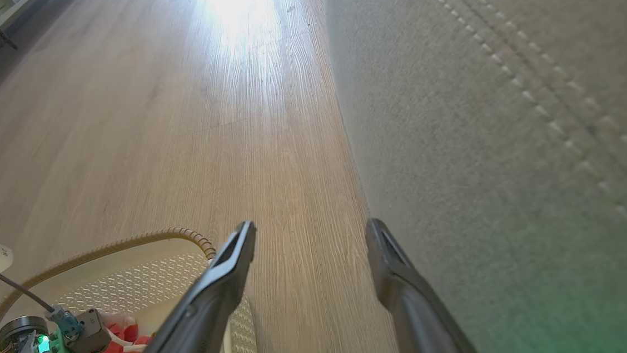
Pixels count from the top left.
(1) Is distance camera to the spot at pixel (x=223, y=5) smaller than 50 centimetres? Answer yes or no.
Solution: no
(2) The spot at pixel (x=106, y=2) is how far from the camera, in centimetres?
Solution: Estimated at 134.6 centimetres.
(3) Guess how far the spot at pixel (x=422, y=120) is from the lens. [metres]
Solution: Approximately 0.136 metres.
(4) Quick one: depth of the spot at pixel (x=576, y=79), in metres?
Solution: The camera is 0.073 metres from the spot at pixel (x=576, y=79).
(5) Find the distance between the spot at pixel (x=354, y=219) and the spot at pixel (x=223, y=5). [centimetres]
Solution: Straight line: 97.5 centimetres.
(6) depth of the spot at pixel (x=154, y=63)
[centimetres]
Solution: Maybe 85.6 centimetres.
